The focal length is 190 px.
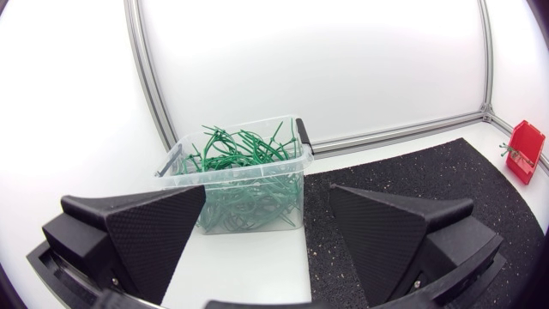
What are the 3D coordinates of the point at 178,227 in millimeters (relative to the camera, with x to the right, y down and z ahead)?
(-39, 39, 73)

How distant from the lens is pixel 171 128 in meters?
0.55

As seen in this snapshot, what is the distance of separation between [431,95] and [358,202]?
0.70 m

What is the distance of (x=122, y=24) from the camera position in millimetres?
364

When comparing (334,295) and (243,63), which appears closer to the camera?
(334,295)

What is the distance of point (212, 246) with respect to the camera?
34.5cm

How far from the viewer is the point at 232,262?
30.6 centimetres

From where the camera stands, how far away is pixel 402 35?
41.3cm

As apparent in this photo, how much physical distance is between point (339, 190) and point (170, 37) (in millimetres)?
573

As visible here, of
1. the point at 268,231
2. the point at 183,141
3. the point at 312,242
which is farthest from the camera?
the point at 183,141

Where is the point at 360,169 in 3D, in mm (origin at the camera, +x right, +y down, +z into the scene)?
(238, 74, 447)

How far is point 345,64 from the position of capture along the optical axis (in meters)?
0.47

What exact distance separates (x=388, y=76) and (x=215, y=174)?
21.18 inches

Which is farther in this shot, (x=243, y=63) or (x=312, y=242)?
(x=243, y=63)

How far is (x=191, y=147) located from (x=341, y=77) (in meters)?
0.43

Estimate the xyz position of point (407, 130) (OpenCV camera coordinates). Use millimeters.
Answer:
(456, -33, 512)

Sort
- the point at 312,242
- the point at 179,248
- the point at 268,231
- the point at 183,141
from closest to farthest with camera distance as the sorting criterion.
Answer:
1. the point at 179,248
2. the point at 312,242
3. the point at 268,231
4. the point at 183,141

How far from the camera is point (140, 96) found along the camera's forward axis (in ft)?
1.52

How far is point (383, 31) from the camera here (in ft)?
1.37

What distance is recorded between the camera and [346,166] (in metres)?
0.49

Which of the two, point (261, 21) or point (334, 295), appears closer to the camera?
point (334, 295)

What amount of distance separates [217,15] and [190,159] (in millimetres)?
375

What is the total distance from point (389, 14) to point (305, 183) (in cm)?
53.9
